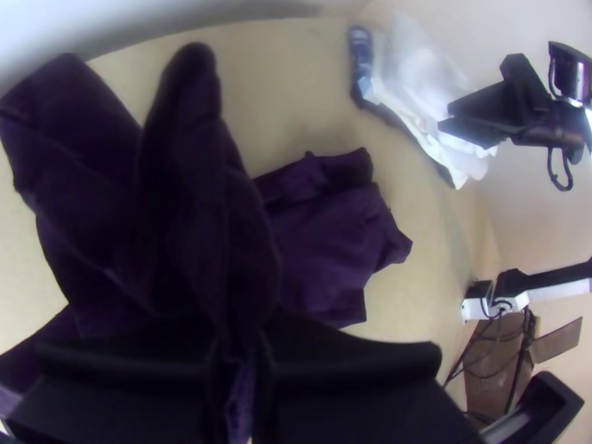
Depth estimate for the spot at <413, 67>, please. Give it in mm. A rough figure will do.
Answer:
Relative to the camera, the spot at <413, 67> sits at a depth of 355 millimeters.
Tell me the distance from the viewpoint to the spot at <387, 213>. Give it in mm. A rough figure will do.
Answer:
The range from the camera to the spot at <387, 213> is 348 millimeters.
Is distance camera to the spot at <320, 182> smaller than 200 millimeters?
Answer:
No
